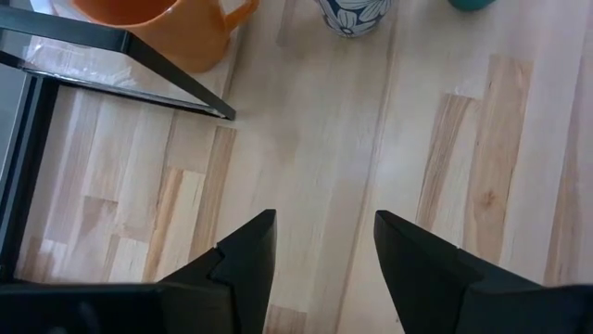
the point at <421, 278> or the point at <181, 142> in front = point at <421, 278>
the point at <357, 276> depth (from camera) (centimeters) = 30
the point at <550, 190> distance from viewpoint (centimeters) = 29
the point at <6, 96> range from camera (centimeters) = 32
